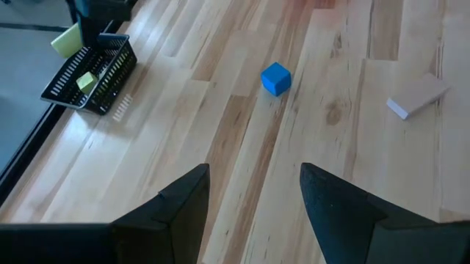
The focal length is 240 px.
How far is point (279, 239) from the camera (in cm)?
26.8
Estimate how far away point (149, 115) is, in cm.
39.6
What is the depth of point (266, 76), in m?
0.34
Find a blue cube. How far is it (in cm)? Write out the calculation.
Location: (276, 79)
Opposite edges: (266, 69), (286, 89)
Size in the image = sqrt((286 - 266)^2 + (89 - 69)^2) = 28 px
Real size: about 4.1 cm
Depth = focal length * real size / size in the image = 240 * 4.1 / 28 = 35.1 cm
